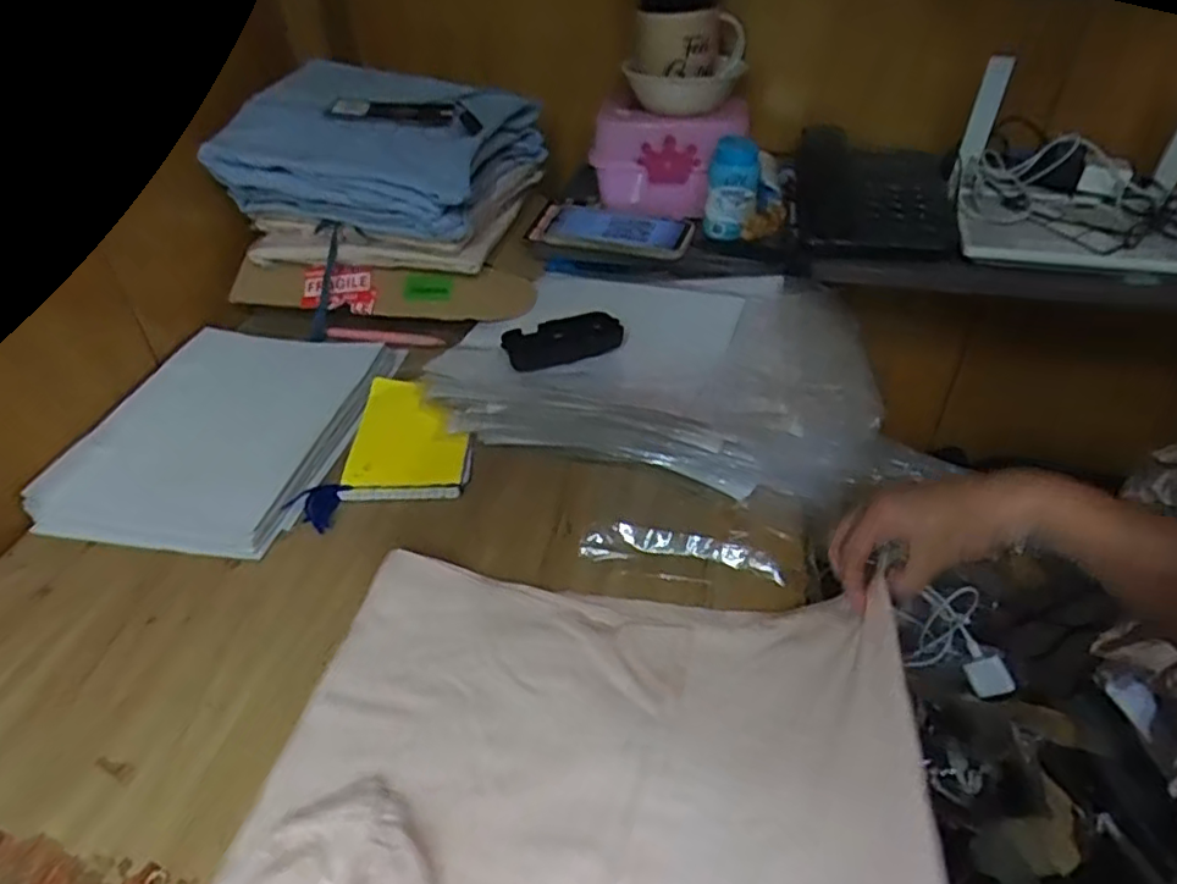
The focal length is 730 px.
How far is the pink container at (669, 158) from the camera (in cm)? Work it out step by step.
Edge pixels: (593, 135), (748, 135)
True span ≈ 17.0 cm
Apparent span = 748 - 593 = 155 px
Distance from the camera = focal length · true span / apparent span = 730 · 17.0 / 155 = 80.1 cm
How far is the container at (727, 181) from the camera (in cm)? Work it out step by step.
Edge pixels: (737, 135), (727, 241)
True span ≈ 11.1 cm
Apparent span = √((737 - 727)² + (241 - 135)²) = 106 px
Distance from the camera = focal length · true span / apparent span = 730 · 11.1 / 106 = 76.4 cm
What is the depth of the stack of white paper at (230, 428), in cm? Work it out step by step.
Edge pixels: (32, 532), (394, 356)
True span ≈ 36.6 cm
Apparent span = √((394 - 32)² + (532 - 356)²) = 403 px
Distance from the camera = focal length · true span / apparent span = 730 · 36.6 / 403 = 66.3 cm
